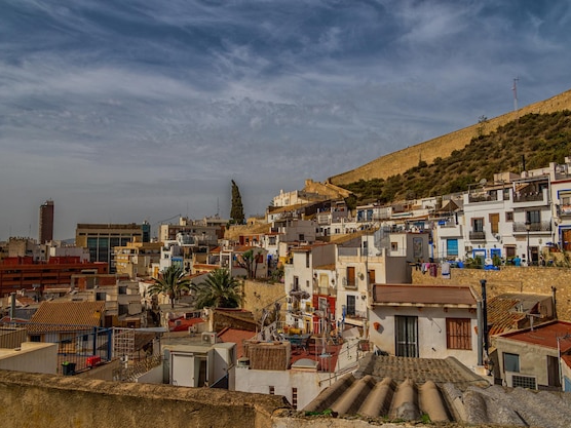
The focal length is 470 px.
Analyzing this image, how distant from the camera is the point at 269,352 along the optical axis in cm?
1141

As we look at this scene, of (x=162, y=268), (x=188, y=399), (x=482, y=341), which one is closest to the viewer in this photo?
(x=188, y=399)

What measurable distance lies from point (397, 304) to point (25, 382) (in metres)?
10.8

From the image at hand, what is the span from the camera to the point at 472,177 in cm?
5442

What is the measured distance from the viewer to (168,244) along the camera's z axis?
2210 inches

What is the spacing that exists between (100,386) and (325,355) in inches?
365

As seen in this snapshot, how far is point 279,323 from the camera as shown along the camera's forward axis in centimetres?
2792

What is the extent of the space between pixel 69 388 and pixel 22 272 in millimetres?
64571

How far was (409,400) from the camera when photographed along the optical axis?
17.6 ft

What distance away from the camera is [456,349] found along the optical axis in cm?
1265

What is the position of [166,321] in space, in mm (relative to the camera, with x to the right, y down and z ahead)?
(-5992, 5451, 23716)

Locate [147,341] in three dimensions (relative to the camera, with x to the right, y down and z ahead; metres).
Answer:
(-4.79, 4.42, 16.29)

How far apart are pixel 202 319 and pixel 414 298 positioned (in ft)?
45.6

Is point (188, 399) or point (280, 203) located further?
point (280, 203)

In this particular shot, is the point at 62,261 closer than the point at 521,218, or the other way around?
the point at 521,218

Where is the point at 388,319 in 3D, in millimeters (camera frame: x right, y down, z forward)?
(2888, 2961, 13118)

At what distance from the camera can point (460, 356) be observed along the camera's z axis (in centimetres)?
1254

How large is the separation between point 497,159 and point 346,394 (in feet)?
190

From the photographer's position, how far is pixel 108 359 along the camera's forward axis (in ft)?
32.4

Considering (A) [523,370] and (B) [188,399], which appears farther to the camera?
(A) [523,370]

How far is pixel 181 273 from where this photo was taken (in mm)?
39394

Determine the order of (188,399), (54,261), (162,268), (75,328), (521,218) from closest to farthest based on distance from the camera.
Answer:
(188,399) < (75,328) < (521,218) < (162,268) < (54,261)

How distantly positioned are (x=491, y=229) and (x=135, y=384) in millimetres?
25451
